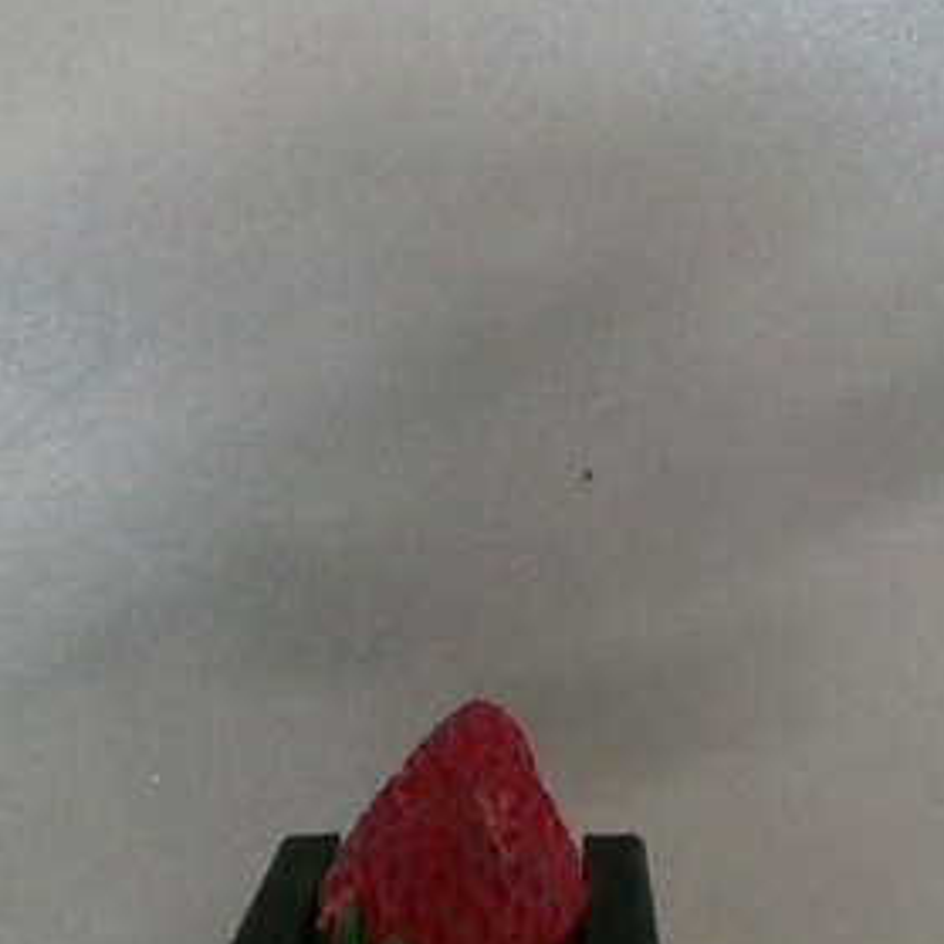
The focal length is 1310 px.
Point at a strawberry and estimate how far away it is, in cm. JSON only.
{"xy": [451, 891], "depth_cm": 13.3}
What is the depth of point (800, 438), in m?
0.240
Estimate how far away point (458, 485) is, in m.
0.252
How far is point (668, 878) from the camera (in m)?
0.269
